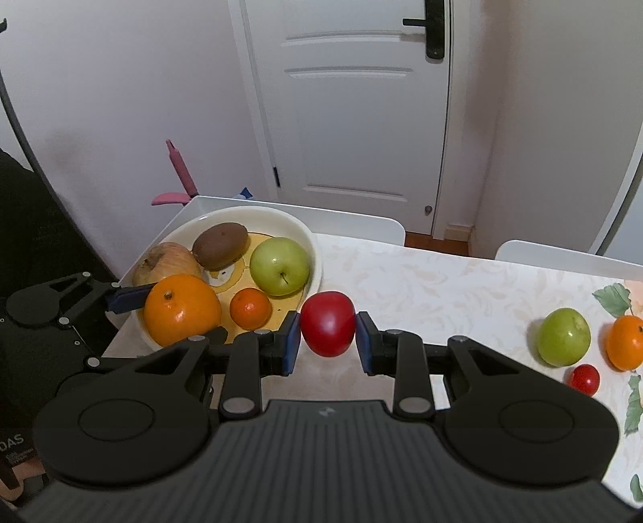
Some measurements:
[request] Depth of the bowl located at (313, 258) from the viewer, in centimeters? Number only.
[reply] 28.5
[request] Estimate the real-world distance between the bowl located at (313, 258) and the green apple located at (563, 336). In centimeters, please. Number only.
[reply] 23.9
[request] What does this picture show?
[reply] It shows a black two-fingered gripper holding a red, round item at a table with a bowl of colorful produce.
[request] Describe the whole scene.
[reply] A black gripper holds a shiny red fruit or vegetable over a pale patterned tabletop. To the left is a white bowl holding several pieces of produce, and more produce sits on the right side of the table. White chairs, pale walls and a closed white door with a black handle are in the background.
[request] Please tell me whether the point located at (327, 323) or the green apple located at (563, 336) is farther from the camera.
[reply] green apple
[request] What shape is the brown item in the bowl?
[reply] It is oval.
